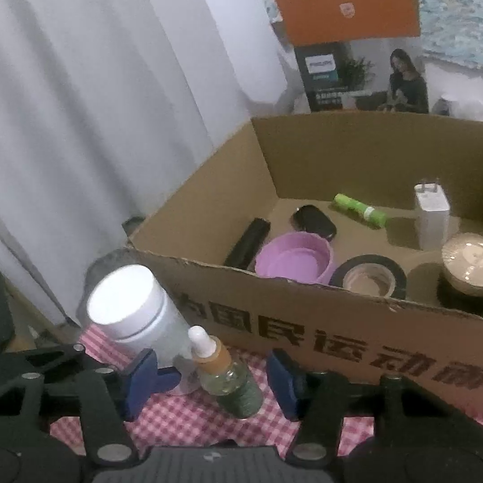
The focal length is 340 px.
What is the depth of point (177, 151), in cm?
132.3
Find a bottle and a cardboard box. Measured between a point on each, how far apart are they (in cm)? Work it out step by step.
Bottle: pixel (227, 373), depth: about 19.8 cm
Cardboard box: pixel (372, 342), depth: about 16.7 cm
Gap in the image plane: about 8.1 cm
Depth gap = 19.8 - 16.7 = 3.1 cm
Total distance = sqrt(gap in the image plane^2 + depth gap^2) = sqrt(8.1^2 + 3.1^2) = 8.7 cm
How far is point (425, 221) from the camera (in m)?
0.251
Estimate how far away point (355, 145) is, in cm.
29.8
